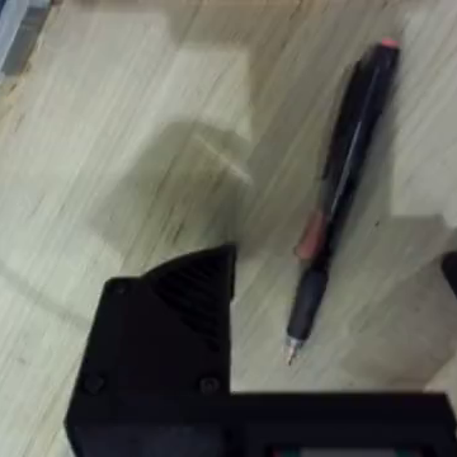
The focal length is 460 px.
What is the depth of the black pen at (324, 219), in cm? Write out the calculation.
True span ≈ 13.1 cm
Endpoints: (285, 338), (385, 38)
Span in pixels = √((385 - 285)² + (338 - 38)²) = 316 px
Depth = focal length × true span / span in pixels = 460 × 13.1 / 316 = 19.1 cm
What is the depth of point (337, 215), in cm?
19.4
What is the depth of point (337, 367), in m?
0.228
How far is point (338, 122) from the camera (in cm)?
18.2
